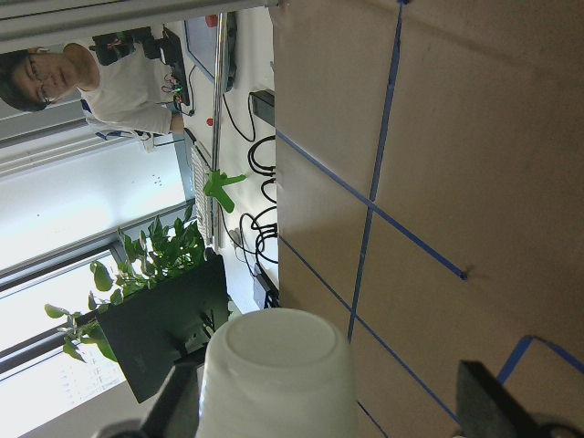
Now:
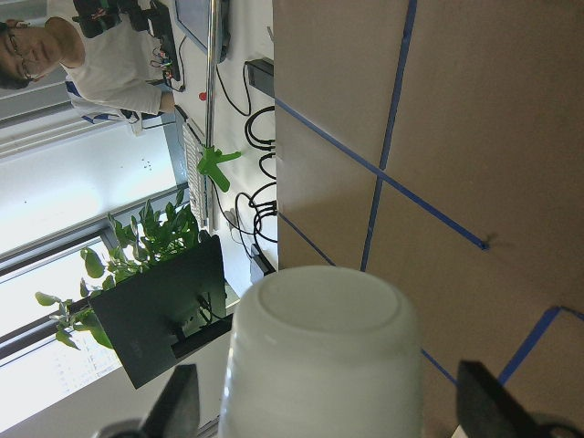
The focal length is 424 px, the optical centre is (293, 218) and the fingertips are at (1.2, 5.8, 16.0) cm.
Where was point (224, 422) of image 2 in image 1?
[198, 436]
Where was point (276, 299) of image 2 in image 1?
[240, 339]
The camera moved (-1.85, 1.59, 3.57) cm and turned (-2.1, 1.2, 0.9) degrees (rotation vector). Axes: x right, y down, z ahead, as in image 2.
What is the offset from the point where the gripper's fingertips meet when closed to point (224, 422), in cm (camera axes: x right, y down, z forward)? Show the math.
In image 1: (198, 436)
Lens distortion: small
Corrected for the turn = (198, 436) rotated by (2.1, -1.2, -0.9) degrees = (194, 419)
Parallax in x = 194 − 224 = -30 px
Pixels from centre = 194 − 293 = -99 px
Depth = (focal length × move right − pixels from centre × move ahead) / parallax = (424 × (-1.85) − (-99) × 3.57) / (-30) = (-784.4 − (-353.43)) / (-30) = -430.97 / (-30) = 14.4 cm
Right of the camera = (x − centre x) × depth / focal length = (224 − 293) × 14.4 / 424 = -2.3 cm
Down from the camera = (y − centre y) × depth / focal length = (422 − 218) × 14.4 / 424 = 6.9 cm
From the fingertips = (right, down, depth) − fingertips = (-2.3, 6.9, 14.4) − (1.2, 5.8, 16.0) = (-3.5, 1.1, -1.6) cm
Would closing now pinch that exact spot? maybe
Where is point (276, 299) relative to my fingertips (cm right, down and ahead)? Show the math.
In image 1: (240, 339)
Lens distortion: small
Corrected for the turn = (240, 339) rotated by (2.1, -1.2, -0.9) degrees = (233, 324)
Parallax in x = 233 − 276 = -43 px
Pixels from centre = 233 − 293 = -60 px
Depth = (focal length × move right − pixels from centre × move ahead) / parallax = (424 × (-1.85) − (-60) × 3.57) / (-43) = (-784.4 − (-214.2)) / (-43) = -570.2 / (-43) = 13.3 cm
Right of the camera = (x − centre x) × depth / focal length = (276 − 293) × 13.3 / 424 = -0.5 cm
Down from the camera = (y − centre y) × depth / focal length = (299 − 218) × 13.3 / 424 = 2.5 cm
From the fingertips = (right, down, depth) − fingertips = (-0.5, 2.5, 13.3) − (1.2, 5.8, 16.0) = (-1.7, -3.3, -2.7) cm
Would closing now pinch that exact spot? no
